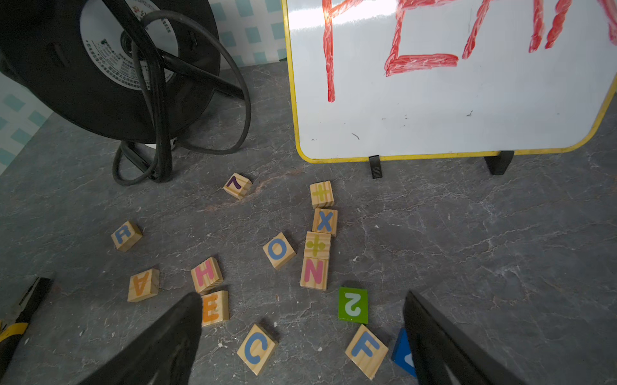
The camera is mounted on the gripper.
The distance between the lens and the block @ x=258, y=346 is 22.2 cm.
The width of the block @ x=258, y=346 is 3.2 cm.
